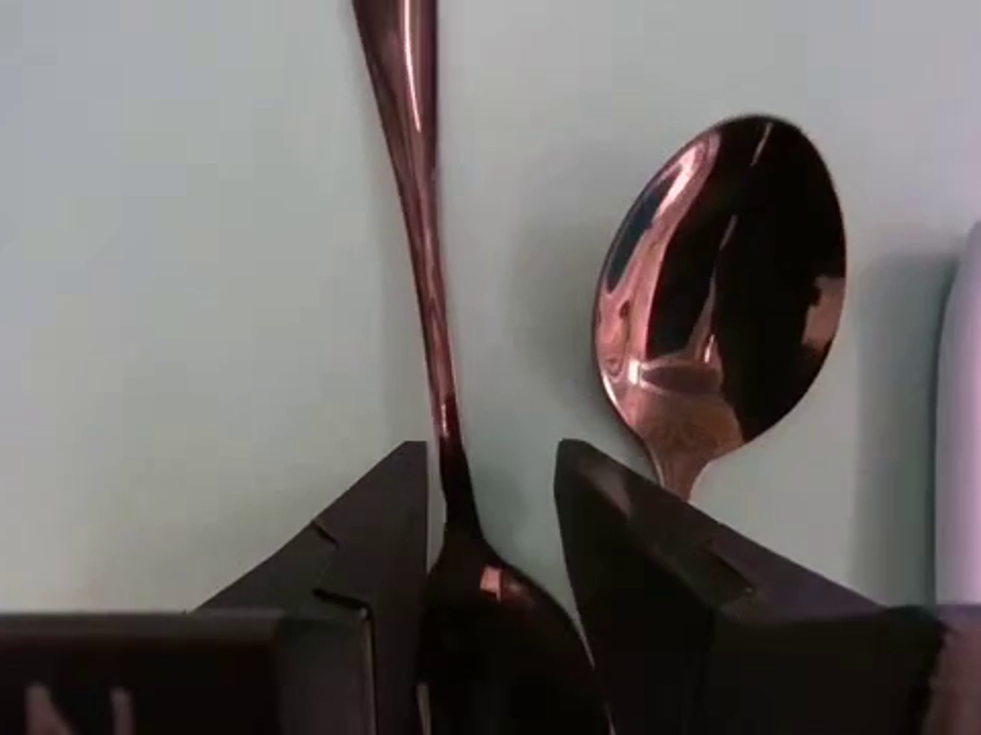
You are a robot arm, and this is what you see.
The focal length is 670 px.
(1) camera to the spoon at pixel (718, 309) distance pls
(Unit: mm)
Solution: 104 mm
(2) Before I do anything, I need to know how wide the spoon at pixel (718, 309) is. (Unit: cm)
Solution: 4.6 cm
